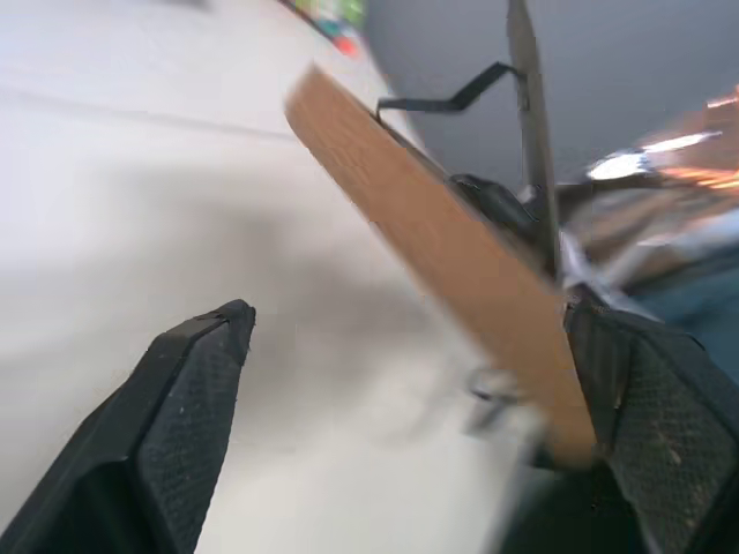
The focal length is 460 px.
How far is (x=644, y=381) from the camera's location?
0.07 m

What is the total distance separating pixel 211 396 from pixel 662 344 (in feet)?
0.24

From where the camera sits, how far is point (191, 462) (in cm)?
6.9

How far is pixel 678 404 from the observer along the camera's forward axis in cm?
6.4

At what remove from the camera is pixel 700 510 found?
61 mm

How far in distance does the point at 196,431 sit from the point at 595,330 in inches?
2.90

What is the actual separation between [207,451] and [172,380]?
0.058ft

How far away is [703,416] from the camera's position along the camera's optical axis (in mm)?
60

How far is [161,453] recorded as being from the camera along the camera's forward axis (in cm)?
6.0

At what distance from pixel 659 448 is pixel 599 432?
0.058ft

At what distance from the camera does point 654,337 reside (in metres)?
0.07

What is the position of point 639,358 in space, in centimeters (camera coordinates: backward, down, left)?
(-7.4, 1.3, -4.4)

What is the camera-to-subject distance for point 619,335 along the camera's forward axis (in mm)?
79

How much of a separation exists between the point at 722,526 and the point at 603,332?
0.109ft

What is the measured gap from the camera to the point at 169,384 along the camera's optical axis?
0.06 meters

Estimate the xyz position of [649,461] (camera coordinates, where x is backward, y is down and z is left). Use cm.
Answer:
(-7.0, 2.9, -4.4)

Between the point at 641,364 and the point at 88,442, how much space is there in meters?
0.08

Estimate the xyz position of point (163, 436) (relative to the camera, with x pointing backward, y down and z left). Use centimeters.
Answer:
(-6.1, 2.1, 2.8)
